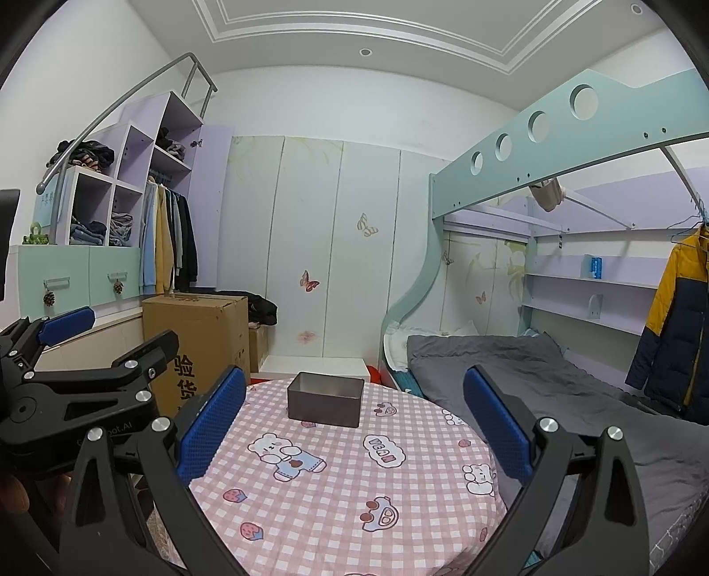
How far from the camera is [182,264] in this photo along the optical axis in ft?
4.458

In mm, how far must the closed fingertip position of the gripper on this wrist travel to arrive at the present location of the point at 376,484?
312

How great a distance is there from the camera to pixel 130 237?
1004 mm

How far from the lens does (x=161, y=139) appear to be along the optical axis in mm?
1114

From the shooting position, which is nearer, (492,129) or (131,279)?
(131,279)

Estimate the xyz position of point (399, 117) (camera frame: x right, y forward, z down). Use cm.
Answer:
(33.9, 169.1, -124.2)

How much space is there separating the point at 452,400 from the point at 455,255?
3.572ft

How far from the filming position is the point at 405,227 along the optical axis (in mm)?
1742

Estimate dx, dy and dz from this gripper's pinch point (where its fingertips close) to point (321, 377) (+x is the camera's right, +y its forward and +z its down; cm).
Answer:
(-6.9, 43.9, 15.5)

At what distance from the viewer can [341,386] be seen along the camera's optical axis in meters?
0.567

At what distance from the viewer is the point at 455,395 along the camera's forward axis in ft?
3.372

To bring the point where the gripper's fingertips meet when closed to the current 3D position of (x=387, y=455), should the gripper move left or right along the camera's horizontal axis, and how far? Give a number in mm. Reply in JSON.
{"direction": "right", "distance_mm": 57}

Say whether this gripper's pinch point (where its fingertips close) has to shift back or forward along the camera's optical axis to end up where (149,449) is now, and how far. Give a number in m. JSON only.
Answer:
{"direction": "back", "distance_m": 0.079}

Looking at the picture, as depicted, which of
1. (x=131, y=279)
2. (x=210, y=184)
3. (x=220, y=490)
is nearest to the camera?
(x=220, y=490)

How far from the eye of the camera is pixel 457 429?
1.536 feet

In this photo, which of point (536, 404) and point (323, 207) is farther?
point (323, 207)

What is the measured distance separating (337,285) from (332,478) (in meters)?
1.435

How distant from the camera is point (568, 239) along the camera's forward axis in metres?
1.436

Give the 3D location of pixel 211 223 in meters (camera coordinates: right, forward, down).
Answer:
(-0.897, 1.542, -0.415)

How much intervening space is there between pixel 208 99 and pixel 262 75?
1.470ft

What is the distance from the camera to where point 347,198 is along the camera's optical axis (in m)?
1.689

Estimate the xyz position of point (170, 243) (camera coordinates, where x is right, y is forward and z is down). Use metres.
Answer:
(-0.955, 1.195, -0.236)

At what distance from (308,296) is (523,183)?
1357 millimetres

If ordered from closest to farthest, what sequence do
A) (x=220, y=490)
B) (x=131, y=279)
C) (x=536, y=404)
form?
(x=220, y=490) → (x=536, y=404) → (x=131, y=279)

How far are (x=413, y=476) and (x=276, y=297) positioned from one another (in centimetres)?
149.6

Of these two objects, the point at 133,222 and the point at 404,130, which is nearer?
the point at 133,222

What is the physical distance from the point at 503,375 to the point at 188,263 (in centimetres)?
181.9
